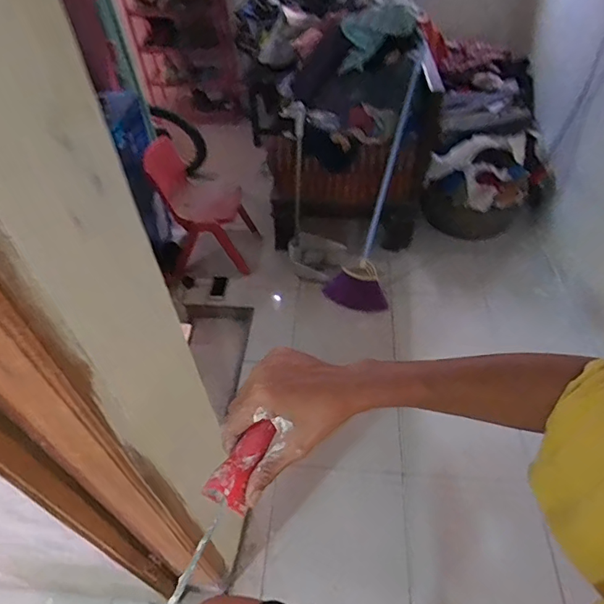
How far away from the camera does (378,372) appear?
38.7 cm

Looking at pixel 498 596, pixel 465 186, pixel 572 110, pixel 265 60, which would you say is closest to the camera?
pixel 498 596

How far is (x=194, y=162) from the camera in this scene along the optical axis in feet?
8.100

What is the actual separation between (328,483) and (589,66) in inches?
57.91

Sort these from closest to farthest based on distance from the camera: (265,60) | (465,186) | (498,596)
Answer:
(498,596), (465,186), (265,60)

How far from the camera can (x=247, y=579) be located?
127.3 cm

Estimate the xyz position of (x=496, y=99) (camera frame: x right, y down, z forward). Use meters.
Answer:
(0.853, -0.888, 2.003)

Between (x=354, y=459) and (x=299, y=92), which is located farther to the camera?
(x=299, y=92)

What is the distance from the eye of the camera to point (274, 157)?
1891mm

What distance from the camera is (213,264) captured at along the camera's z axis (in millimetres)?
2072

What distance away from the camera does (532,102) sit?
79.15 inches

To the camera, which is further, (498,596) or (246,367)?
(246,367)

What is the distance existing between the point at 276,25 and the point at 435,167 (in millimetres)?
1094

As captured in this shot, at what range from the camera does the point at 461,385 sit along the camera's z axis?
0.387m

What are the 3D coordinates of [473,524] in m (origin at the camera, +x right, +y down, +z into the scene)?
(0.526, 0.681, 1.395)

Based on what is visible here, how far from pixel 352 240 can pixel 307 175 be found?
33.7 cm

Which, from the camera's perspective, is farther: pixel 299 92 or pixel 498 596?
pixel 299 92

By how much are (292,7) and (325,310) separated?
149.0 centimetres

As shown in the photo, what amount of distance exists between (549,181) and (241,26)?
1.791m

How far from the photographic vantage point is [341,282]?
1.966 m

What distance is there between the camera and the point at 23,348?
0.426 metres

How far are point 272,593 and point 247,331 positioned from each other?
3.149 ft

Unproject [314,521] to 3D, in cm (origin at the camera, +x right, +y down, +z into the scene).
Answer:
(3.7, 67.5, 140.2)
